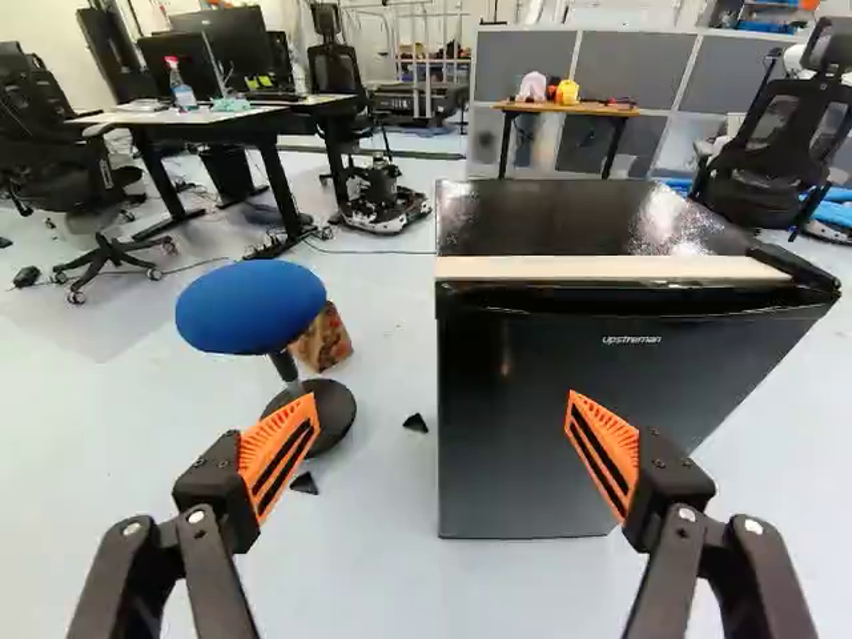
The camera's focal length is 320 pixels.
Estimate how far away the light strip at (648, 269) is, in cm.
38.8
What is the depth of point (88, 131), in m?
1.24
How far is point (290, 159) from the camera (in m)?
3.92
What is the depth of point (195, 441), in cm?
105.0
